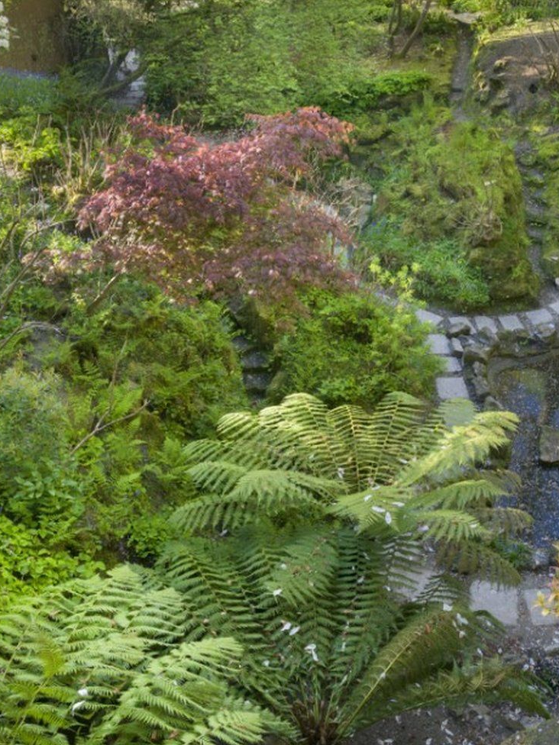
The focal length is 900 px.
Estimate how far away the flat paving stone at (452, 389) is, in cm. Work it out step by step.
Edges: (436, 387), (467, 388)
True span ≈ 28.4 cm
Span in pixels = √((467 - 436)² + (388 - 387)²) = 31 px
Depth = focal length · true span / span in pixels = 900 · 28.4 / 31 = 824.5 cm
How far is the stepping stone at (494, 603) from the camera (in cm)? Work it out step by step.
Edges: (469, 597), (518, 597)
True span ≈ 32.7 cm
Span in pixels = 518 - 469 = 49 px
Depth = focal length · true span / span in pixels = 900 · 32.7 / 49 = 600.6 cm
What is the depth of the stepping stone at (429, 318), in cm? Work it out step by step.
Edges: (415, 311), (440, 324)
True span ≈ 29.0 cm
Span in pixels = √((440 - 415)² + (324 - 311)²) = 28 px
Depth = focal length · true span / span in pixels = 900 · 29.0 / 28 = 932.1 cm
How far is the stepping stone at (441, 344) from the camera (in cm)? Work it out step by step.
Edges: (427, 342), (449, 342)
True span ≈ 22.3 cm
Span in pixels = 449 - 427 = 22 px
Depth = focal length · true span / span in pixels = 900 · 22.3 / 22 = 912.3 cm
